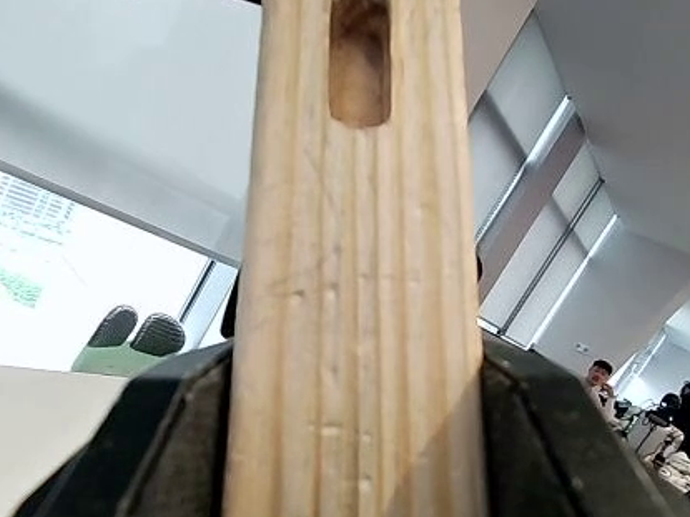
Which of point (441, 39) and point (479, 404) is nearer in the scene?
point (479, 404)

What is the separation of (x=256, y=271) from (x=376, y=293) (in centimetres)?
2.0

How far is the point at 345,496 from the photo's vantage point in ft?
0.22

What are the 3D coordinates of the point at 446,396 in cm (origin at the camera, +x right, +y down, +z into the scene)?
(1.5, 2.1, 7.4)

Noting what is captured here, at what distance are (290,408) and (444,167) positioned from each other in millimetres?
49

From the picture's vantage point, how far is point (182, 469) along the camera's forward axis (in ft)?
0.20

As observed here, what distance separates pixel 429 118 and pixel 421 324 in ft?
0.13

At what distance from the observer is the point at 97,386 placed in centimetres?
61.3

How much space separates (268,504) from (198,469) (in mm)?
11

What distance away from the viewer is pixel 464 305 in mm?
80

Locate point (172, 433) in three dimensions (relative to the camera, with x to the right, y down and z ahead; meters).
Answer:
(-0.021, 0.022, 0.061)

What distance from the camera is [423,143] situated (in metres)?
0.09

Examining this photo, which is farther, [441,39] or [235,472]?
[441,39]

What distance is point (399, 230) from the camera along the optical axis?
84 mm

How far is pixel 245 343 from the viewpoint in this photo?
77 millimetres

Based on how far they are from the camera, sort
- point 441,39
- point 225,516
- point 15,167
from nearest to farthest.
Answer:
point 225,516, point 441,39, point 15,167

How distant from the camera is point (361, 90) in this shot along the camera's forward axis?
10.2 centimetres

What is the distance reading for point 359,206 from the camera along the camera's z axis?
0.09m

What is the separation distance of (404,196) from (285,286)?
0.03 meters

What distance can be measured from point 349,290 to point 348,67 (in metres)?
0.05

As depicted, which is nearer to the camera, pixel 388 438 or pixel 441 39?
pixel 388 438

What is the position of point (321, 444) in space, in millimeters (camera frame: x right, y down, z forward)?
(-3, 27, 70)

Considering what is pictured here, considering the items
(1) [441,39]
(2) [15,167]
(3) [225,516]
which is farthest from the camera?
(2) [15,167]
